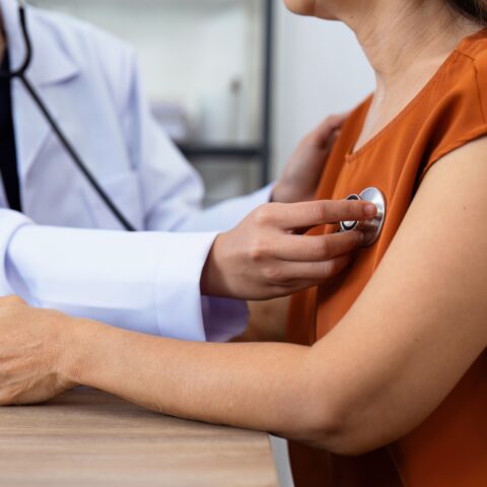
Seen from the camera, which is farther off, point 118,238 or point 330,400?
Point 118,238
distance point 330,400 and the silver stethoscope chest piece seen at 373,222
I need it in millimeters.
160 millimetres
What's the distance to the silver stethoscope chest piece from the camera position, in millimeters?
862 millimetres
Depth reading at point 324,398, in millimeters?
768 millimetres
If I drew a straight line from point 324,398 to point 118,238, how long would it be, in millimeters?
282 millimetres
